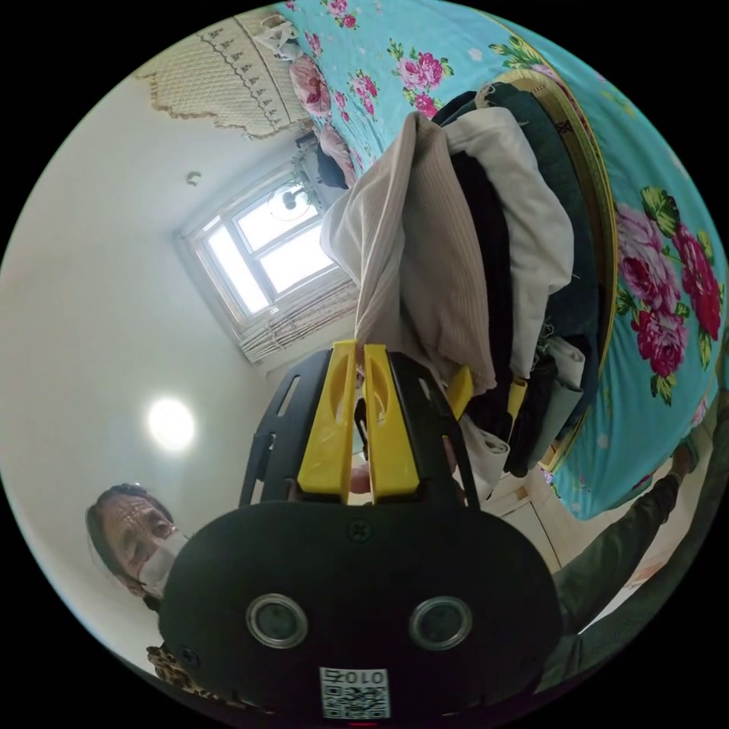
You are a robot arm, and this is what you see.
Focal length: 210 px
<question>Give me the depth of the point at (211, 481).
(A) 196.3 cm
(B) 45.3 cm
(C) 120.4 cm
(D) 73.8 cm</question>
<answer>A</answer>
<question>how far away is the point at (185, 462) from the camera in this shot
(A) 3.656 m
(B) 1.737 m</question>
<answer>B</answer>
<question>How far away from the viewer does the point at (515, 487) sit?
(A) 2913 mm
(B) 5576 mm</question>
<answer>A</answer>
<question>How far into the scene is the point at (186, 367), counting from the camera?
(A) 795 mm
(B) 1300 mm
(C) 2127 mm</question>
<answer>C</answer>
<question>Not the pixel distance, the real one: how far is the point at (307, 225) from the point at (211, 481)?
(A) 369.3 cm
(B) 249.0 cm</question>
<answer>A</answer>
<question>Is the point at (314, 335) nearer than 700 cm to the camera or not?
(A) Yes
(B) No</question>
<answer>A</answer>
